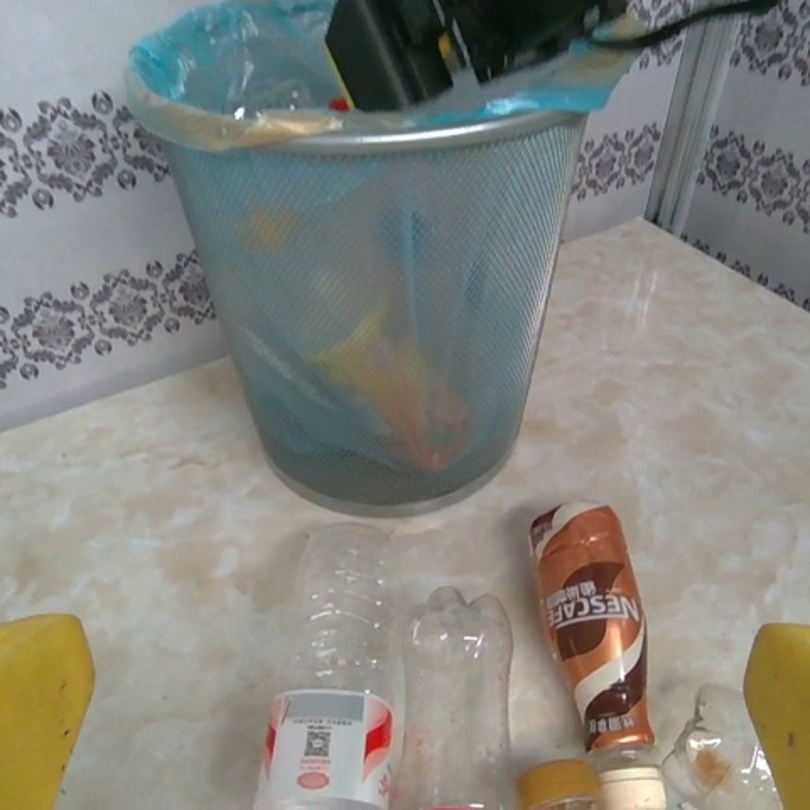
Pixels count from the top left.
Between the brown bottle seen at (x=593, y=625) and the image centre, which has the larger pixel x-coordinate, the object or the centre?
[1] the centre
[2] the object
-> 2
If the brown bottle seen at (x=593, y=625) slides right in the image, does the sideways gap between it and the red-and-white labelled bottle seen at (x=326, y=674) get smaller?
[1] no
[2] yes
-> 1
